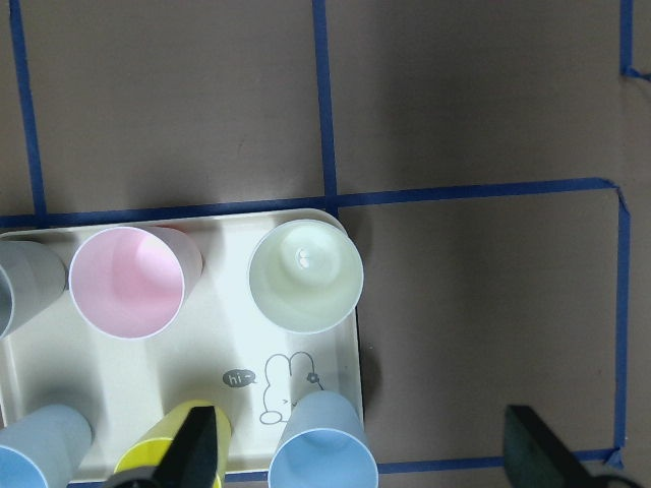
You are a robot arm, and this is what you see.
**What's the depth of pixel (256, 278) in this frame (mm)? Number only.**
335

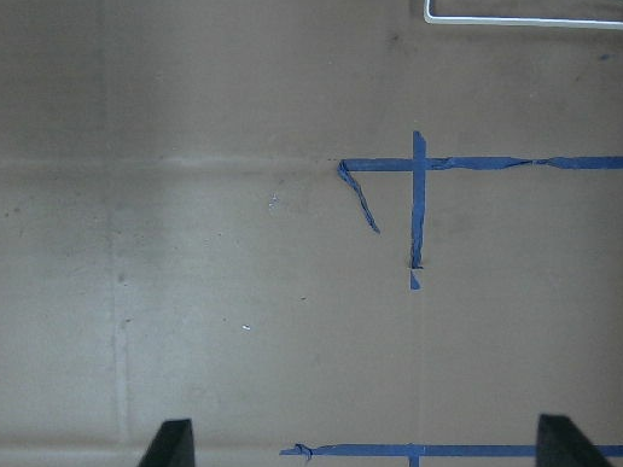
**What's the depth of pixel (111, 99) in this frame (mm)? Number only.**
453

